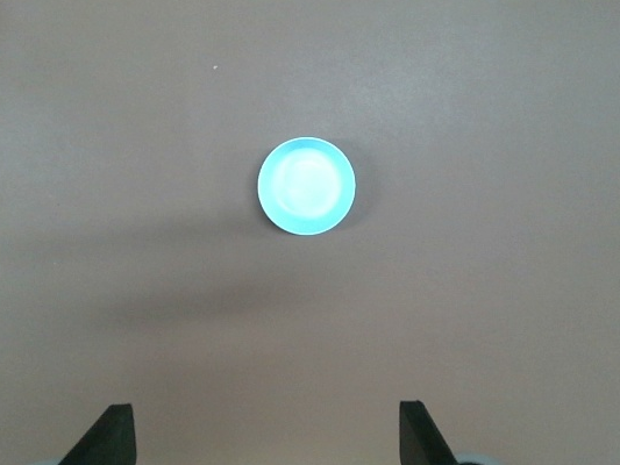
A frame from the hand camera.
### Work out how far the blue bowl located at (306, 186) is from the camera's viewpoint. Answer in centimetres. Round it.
59

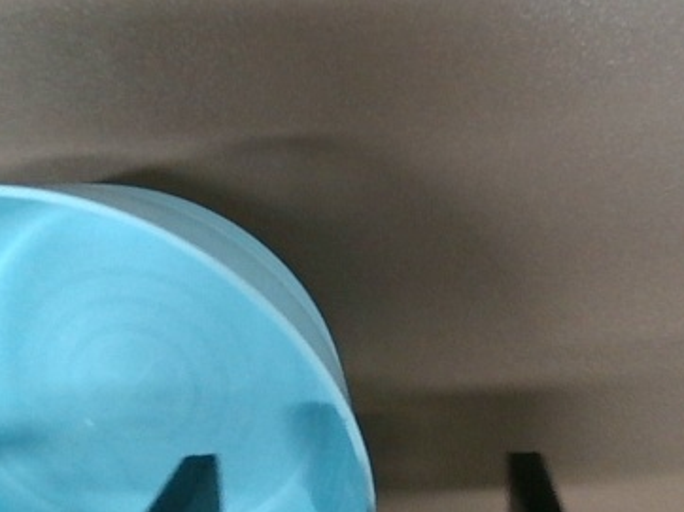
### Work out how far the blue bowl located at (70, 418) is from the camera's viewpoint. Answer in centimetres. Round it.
19

